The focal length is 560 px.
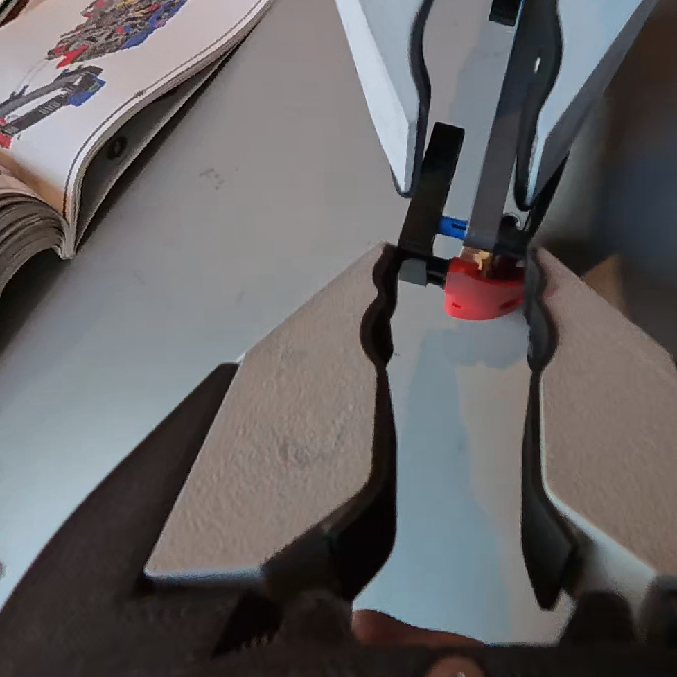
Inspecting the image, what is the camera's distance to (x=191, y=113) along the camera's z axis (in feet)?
0.986

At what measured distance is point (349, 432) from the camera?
0.084 m

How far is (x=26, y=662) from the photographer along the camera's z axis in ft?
0.217

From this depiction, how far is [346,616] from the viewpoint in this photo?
6.2 centimetres

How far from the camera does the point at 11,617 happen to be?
71 mm

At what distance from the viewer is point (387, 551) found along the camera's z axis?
0.264ft

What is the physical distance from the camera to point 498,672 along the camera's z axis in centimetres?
5.1

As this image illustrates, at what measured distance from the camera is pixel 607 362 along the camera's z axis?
0.283 feet
